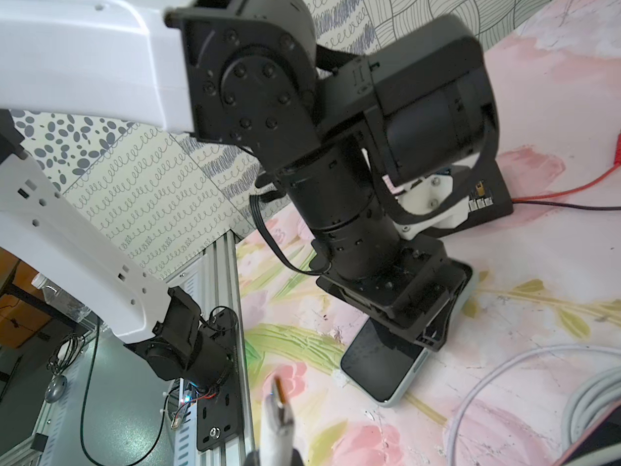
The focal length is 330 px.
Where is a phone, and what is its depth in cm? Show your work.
Pixel: (380, 361)
Edge pixels: (352, 342), (411, 382)
Span in pixels = sqrt((411 - 352)**2 + (382 - 342)**2) = 71 px
Actual span ~ 7.1 cm
Depth = focal length * actual span / span in pixels = 330 * 7.1 / 71 = 33.0 cm
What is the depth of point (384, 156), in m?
0.194
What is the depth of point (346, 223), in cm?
22.5
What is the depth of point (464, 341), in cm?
31.2
